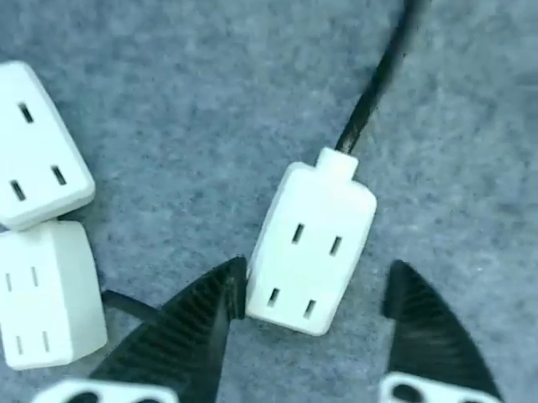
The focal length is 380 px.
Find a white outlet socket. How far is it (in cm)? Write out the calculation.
Position in the image: (310, 247)
Endpoints: (280, 325), (343, 153)
Size in pixels = √((343 - 280)² + (325 - 153)²) = 183 px
True size ≈ 5.3 cm
Depth = focal length × true size / size in pixels = 380 × 5.3 / 183 = 11.0 cm
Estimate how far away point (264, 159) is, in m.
0.12
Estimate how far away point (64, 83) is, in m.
0.13
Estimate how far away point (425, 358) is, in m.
0.09
